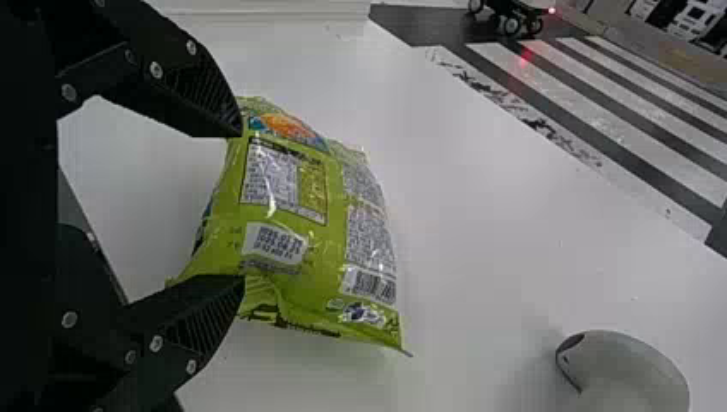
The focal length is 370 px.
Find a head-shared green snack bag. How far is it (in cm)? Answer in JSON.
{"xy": [294, 229], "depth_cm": 22.7}
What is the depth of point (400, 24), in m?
3.259
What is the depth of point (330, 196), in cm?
26.4
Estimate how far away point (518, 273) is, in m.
0.363
